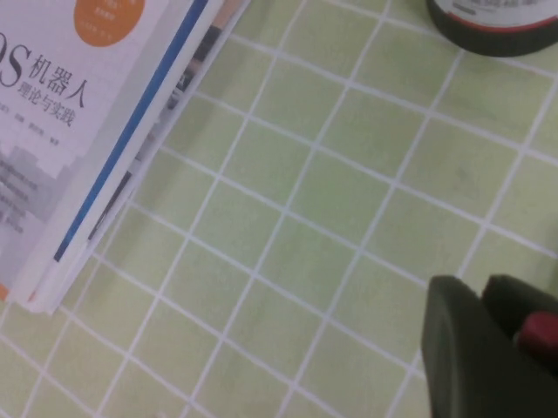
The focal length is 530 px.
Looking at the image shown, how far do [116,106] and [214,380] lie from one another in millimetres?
170

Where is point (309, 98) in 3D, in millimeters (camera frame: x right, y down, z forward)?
(22, -68, 308)

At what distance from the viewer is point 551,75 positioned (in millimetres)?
264

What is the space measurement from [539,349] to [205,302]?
24.5 cm

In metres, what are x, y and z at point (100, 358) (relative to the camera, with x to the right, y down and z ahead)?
(-0.106, 0.089, 0.330)

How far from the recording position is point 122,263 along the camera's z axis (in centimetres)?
33.6

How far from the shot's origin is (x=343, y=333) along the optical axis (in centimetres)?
27.9

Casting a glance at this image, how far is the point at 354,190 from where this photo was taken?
0.950 feet

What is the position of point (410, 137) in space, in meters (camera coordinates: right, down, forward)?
(0.074, -0.042, 0.283)

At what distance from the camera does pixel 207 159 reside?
0.33 metres

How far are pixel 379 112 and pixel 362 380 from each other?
14.4 cm

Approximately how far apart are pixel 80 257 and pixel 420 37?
0.24 m

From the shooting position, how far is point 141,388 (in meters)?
0.32

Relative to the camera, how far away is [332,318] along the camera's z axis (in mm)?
283

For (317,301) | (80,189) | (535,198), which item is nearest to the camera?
(535,198)

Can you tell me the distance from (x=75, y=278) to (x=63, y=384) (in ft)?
0.22

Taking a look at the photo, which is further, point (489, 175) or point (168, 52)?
point (168, 52)

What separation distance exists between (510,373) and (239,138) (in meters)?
0.26

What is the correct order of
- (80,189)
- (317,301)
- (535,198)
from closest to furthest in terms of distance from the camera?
(535,198), (317,301), (80,189)

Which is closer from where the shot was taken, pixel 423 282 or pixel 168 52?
pixel 423 282

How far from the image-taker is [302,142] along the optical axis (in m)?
0.30

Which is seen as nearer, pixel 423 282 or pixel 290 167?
pixel 423 282

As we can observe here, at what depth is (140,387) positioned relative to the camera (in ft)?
1.04
